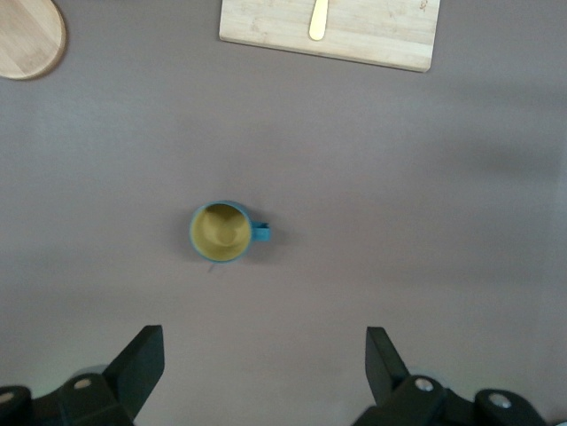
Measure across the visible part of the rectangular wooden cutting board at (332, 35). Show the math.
Actual span ≈ 33.1 cm
Edges: (220, 35), (434, 35)
Span in the image = 434 - 220 = 214 px
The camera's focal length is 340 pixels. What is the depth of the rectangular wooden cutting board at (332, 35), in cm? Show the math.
Depth = focal length · actual span / span in the image = 340 · 33.1 / 214 = 52.6 cm
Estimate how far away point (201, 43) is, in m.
0.520
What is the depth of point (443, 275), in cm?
58.6
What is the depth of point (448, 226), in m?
0.579
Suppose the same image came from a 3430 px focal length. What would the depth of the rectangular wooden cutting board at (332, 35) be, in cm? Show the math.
Depth = focal length · actual span / span in the image = 3430 · 33.1 / 214 = 530.5 cm
